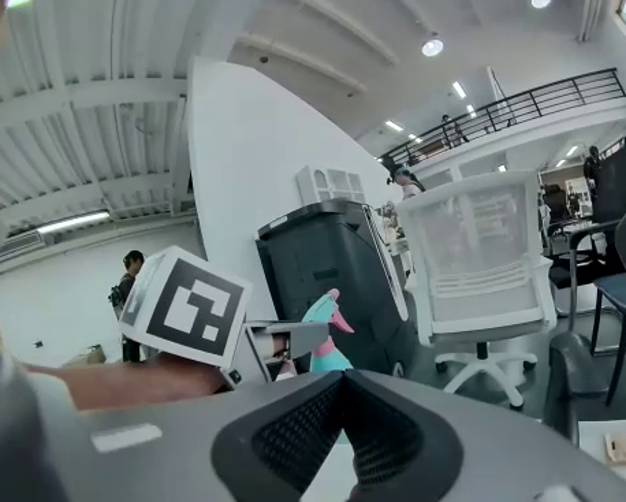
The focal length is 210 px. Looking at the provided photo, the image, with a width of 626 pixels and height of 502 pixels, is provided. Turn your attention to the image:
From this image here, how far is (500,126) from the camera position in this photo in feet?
10.469

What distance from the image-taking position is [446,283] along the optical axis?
61.0cm

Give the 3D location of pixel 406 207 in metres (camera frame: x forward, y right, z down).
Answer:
(0.580, 0.279, -0.137)

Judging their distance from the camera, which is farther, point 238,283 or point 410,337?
point 410,337

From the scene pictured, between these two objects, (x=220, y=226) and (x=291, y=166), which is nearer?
(x=220, y=226)

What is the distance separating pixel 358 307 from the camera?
0.868 meters

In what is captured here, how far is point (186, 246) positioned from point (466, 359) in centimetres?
449.3

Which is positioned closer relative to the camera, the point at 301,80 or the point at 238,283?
the point at 238,283

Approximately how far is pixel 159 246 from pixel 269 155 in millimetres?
2895

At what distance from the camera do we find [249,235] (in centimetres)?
115.3

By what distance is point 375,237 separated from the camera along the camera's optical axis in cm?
106.5

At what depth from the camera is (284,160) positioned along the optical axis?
239.0 cm

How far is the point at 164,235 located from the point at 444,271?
14.708 feet

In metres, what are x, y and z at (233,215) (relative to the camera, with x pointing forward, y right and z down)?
(1.118, -0.438, -0.196)

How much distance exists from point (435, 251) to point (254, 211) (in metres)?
0.992

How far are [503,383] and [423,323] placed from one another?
44.5 cm

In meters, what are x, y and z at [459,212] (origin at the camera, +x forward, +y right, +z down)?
(0.510, 0.422, -0.121)

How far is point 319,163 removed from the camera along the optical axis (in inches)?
105.54

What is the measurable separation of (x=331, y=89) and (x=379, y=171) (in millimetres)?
3543

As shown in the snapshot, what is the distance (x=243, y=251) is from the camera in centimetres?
111.0

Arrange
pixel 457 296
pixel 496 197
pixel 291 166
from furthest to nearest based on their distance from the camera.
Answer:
pixel 291 166
pixel 457 296
pixel 496 197

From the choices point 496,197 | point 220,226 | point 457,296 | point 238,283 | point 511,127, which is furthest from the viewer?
point 511,127

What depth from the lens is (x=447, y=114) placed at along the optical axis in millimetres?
4472
